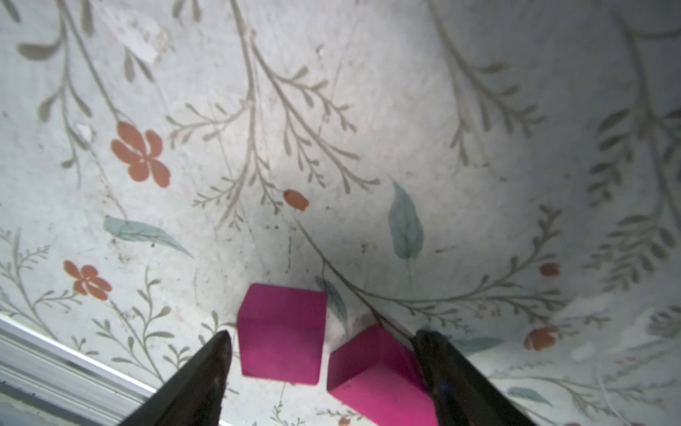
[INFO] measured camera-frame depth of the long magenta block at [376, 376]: 0.09 m
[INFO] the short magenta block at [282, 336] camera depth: 0.08 m
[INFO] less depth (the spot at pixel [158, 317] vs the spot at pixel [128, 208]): The spot at pixel [128, 208]
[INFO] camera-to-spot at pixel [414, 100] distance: 0.06 m
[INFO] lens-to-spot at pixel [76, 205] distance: 0.08 m
